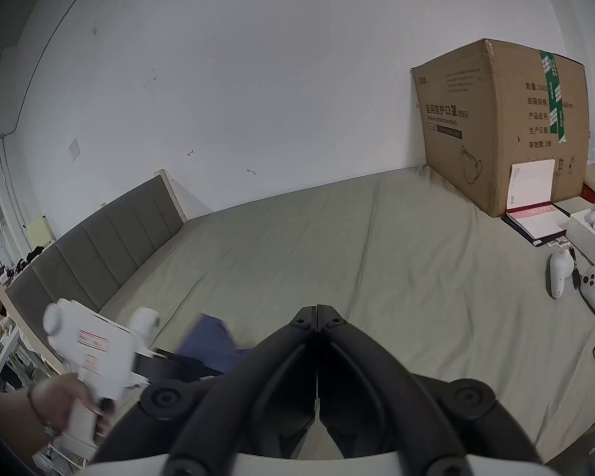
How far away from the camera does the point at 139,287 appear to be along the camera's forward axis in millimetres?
746

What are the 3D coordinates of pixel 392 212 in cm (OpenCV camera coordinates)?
(30.5, -7.8, 65.1)

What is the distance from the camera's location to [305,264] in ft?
1.874

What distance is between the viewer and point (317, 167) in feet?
3.525

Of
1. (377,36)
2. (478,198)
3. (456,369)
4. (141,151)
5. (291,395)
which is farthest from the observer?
(141,151)

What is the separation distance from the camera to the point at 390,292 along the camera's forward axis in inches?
15.86

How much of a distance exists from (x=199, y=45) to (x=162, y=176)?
814 millimetres

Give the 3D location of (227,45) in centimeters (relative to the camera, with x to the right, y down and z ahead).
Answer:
(-37.9, -94.8, 77.3)

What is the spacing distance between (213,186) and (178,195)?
299mm

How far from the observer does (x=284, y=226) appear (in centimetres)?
80.8

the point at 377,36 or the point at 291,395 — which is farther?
the point at 377,36

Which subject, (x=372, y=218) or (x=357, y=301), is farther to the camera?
(x=372, y=218)

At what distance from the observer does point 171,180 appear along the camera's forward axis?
1243 mm

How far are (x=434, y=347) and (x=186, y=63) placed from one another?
4.920ft

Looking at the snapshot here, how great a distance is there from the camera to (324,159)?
3.429 feet

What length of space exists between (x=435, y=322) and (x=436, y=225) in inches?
12.42

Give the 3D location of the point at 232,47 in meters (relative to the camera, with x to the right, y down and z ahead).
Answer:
(-0.350, -0.936, 0.777)

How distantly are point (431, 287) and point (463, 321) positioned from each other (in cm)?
10.1

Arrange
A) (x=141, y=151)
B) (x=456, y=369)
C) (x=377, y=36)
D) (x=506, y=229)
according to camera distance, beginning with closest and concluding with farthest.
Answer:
(x=456, y=369)
(x=506, y=229)
(x=377, y=36)
(x=141, y=151)

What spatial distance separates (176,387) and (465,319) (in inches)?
16.18

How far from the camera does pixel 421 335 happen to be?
303 mm

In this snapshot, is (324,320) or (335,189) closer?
(324,320)

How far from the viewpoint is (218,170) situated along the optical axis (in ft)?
3.808
